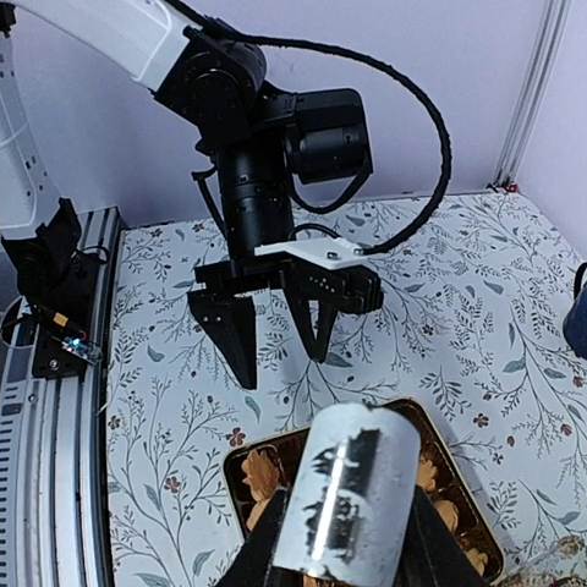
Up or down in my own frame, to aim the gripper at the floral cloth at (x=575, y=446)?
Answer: Down.
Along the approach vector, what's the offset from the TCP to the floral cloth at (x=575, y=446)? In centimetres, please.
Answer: 21 centimeters.
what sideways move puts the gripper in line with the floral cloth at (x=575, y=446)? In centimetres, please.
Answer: Right 25 centimeters.
